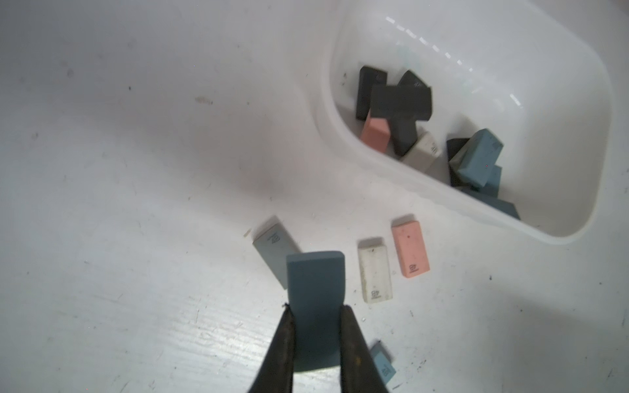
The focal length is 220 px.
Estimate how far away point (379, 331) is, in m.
0.20
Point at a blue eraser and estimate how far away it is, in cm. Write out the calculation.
Pixel: (472, 162)
Edge pixels: (461, 179), (498, 139)
Span in pixels = sqrt((498 - 461)**2 + (179 - 139)**2) = 54 px
Physical span ~ 4.8 cm
Distance = focal length * physical span / span in pixels = 220 * 4.8 / 54 = 19.6 cm
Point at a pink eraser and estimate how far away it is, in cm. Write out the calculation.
Pixel: (407, 232)
Edge pixels: (397, 252), (425, 246)
Span in pixels = sqrt((425 - 397)**2 + (252 - 246)**2) = 29 px
Physical span ~ 2.7 cm
Distance = focal length * physical span / span in pixels = 220 * 2.7 / 29 = 20.5 cm
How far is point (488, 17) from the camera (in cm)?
18.8
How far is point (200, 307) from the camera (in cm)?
17.2
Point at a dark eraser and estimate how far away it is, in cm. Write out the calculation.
Pixel: (396, 101)
Edge pixels: (371, 100), (431, 104)
Span in pixels = sqrt((431 - 371)**2 + (104 - 100)**2) = 60 px
Physical span ~ 4.5 cm
Distance = focal length * physical span / span in pixels = 220 * 4.5 / 60 = 16.5 cm
